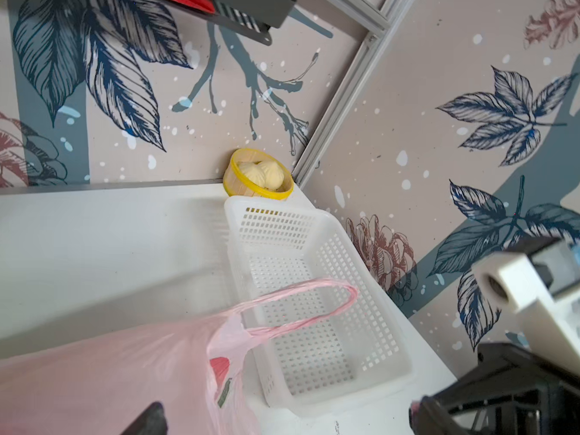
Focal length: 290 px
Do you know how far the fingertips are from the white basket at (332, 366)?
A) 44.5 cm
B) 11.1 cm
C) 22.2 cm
A
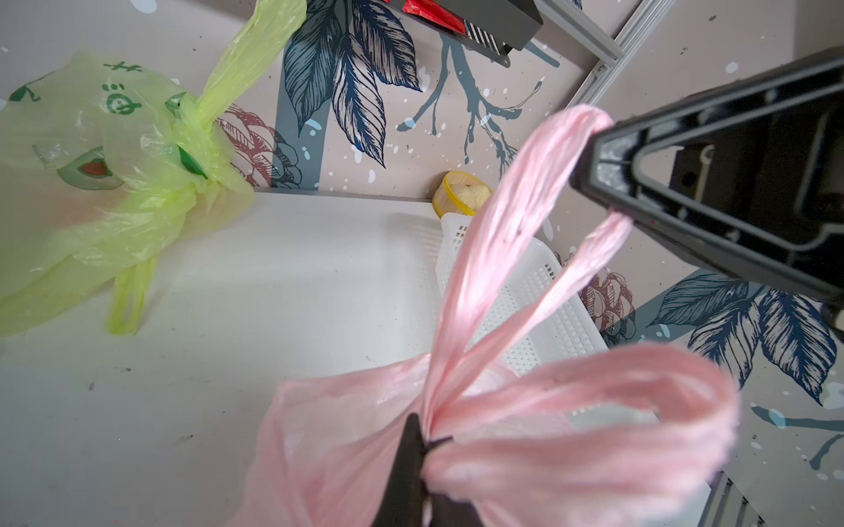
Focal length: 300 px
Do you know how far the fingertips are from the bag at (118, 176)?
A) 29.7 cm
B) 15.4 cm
A
